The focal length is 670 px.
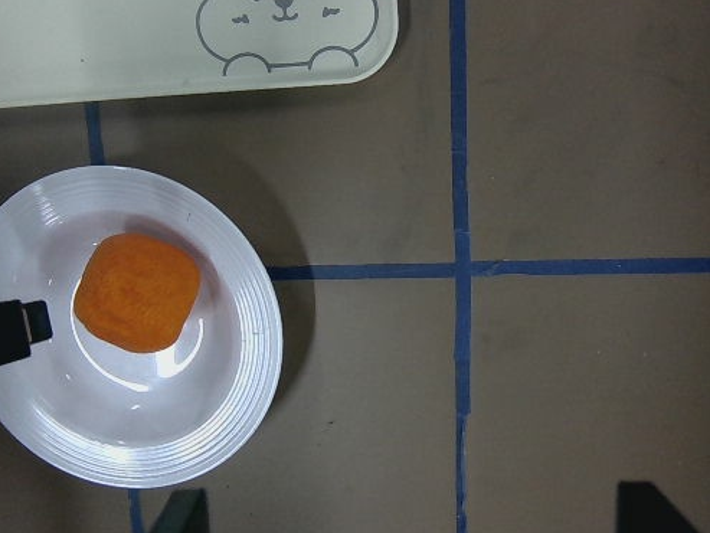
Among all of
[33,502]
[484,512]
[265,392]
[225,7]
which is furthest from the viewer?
[33,502]

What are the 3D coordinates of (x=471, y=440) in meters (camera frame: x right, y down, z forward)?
(0.081, 0.121, 0.469)

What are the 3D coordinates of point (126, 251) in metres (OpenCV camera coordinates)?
(-0.146, -0.010, 0.428)

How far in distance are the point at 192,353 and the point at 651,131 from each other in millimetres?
336

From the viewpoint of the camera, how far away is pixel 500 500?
1.563 feet

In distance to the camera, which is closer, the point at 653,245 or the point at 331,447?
the point at 653,245

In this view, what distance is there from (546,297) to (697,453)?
15.0 centimetres

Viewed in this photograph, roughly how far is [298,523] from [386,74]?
0.327 meters

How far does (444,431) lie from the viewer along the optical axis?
47.0cm

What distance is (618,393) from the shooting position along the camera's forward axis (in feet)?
1.477

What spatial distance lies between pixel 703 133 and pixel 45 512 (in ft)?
1.776

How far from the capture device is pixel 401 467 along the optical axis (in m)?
0.480

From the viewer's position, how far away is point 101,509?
0.515 metres

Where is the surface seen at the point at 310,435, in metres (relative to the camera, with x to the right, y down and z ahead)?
(-0.032, 0.122, 0.483)

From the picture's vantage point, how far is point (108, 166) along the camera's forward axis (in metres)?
0.423

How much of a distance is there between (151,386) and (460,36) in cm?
31.7

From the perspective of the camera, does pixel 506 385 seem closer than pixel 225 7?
No

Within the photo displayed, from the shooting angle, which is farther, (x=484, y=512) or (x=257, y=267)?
(x=484, y=512)

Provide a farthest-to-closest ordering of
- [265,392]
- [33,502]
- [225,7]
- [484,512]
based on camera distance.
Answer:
[33,502] → [484,512] → [265,392] → [225,7]

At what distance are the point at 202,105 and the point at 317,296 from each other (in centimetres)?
14.8

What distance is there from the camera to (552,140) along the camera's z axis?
0.420 metres

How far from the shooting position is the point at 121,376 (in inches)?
18.90

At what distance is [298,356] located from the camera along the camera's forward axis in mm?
471
